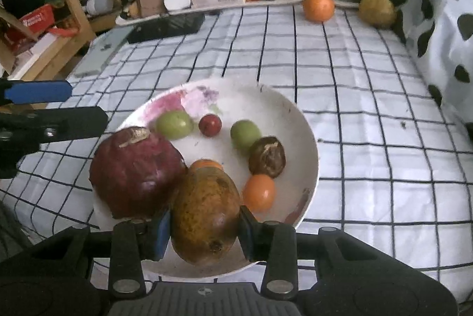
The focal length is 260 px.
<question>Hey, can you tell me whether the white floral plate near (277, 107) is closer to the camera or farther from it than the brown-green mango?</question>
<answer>farther</answer>
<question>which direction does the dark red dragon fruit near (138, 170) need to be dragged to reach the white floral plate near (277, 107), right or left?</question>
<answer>right</answer>
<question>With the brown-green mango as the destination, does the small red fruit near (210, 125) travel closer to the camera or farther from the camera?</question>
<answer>closer</answer>
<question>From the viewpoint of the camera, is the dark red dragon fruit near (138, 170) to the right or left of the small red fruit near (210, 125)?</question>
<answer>left</answer>
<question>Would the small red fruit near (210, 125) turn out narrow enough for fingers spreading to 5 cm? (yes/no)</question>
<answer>Yes.</answer>
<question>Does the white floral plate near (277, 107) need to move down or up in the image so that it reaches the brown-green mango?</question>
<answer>down</answer>
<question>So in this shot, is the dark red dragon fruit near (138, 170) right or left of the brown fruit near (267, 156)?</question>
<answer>left</answer>
